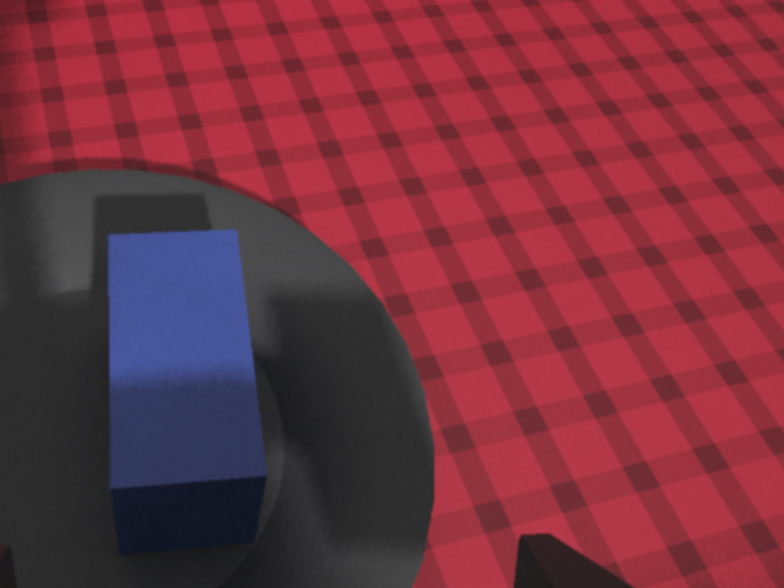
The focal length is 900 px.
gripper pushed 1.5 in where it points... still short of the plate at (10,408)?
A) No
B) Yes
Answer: B
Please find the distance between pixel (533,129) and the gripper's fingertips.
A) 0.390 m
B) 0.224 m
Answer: B
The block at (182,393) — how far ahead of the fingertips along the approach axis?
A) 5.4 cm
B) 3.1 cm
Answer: A
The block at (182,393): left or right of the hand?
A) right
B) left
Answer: B
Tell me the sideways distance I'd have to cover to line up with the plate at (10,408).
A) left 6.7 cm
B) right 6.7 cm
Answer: A
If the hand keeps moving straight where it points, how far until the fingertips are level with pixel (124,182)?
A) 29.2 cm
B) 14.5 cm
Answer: B
